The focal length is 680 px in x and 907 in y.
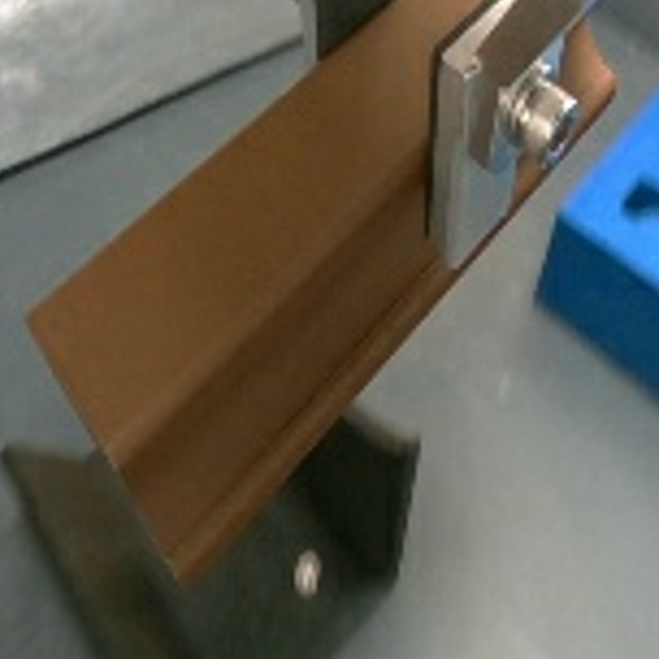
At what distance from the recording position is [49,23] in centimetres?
41.8

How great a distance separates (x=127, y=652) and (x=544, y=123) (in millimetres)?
190

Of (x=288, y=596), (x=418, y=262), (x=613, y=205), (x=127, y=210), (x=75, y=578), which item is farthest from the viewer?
(x=127, y=210)

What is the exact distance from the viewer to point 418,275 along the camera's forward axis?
6.70 inches

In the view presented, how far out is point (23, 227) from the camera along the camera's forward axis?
38.7 cm

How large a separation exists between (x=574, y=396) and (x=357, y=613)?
0.146 m

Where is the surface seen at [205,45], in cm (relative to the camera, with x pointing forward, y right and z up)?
(46.6, -8.5, 14.7)

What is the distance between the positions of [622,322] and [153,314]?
278 millimetres

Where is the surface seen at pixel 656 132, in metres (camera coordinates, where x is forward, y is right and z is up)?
(0.383, 0.193, 0.087)

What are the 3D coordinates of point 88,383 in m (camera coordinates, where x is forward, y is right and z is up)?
(0.125, -0.043, -0.007)

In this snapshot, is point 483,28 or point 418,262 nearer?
point 483,28

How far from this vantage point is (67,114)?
0.420m

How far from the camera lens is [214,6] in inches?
18.55

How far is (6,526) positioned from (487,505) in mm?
207

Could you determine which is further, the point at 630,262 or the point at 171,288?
the point at 630,262

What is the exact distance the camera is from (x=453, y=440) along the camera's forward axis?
324mm

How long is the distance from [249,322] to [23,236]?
300mm

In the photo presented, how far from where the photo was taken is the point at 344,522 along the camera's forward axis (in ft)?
0.947

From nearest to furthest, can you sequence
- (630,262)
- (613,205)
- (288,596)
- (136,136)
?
(288,596) < (630,262) < (613,205) < (136,136)

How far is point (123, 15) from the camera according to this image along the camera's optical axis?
44.0 cm

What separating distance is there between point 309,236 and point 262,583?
6.59 inches

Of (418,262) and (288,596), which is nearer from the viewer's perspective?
(418,262)

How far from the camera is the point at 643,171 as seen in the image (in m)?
0.361
